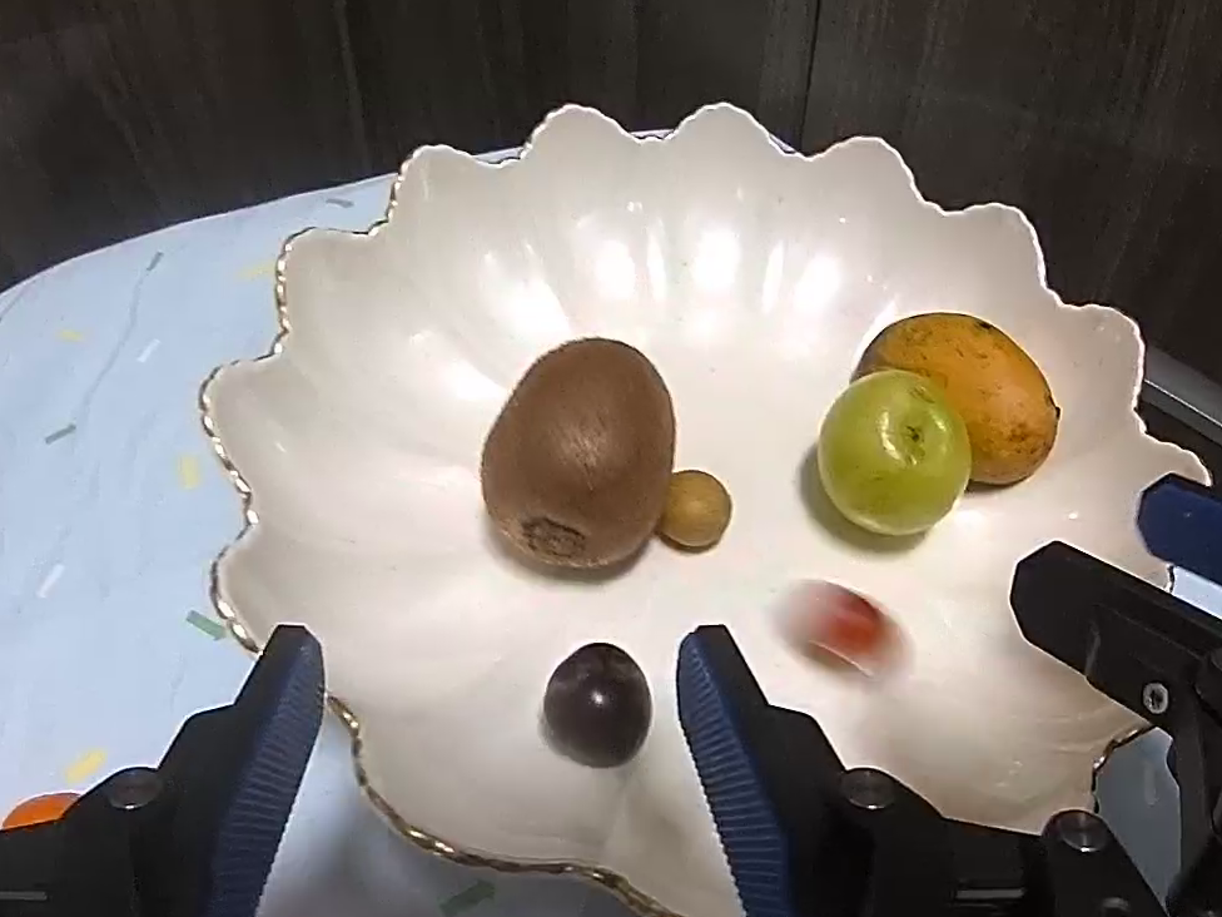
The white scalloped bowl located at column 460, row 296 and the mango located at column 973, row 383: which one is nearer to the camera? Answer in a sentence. Of the mango located at column 973, row 383 and the white scalloped bowl located at column 460, row 296, the one nearer the lens is the mango.
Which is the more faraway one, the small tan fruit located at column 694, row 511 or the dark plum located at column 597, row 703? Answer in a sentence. Of the small tan fruit located at column 694, row 511 and the dark plum located at column 597, row 703, the one sitting further away is the small tan fruit.
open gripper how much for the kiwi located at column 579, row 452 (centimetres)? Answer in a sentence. The width of the kiwi located at column 579, row 452 is 4.9 centimetres.
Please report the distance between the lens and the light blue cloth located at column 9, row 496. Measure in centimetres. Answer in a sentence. The z-distance from the camera to the light blue cloth located at column 9, row 496 is 26.1 centimetres.
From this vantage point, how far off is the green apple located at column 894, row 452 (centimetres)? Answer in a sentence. The green apple located at column 894, row 452 lies at roughly 19.5 centimetres from the camera.
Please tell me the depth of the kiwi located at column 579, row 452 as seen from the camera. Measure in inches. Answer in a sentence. The estimated depth of the kiwi located at column 579, row 452 from the camera is 7.6 inches.
